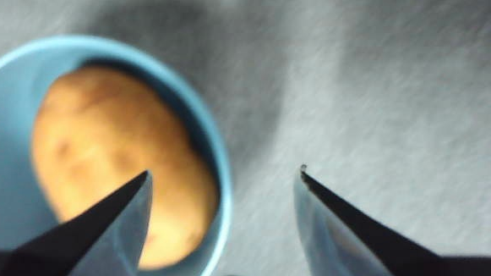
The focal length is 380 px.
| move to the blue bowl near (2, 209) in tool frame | Left: 103 mm, down: 36 mm and forward: 32 mm. |
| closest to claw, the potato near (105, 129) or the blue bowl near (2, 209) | The potato. |
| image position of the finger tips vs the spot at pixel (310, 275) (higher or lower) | Higher. |
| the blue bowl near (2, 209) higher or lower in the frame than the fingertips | Lower. |
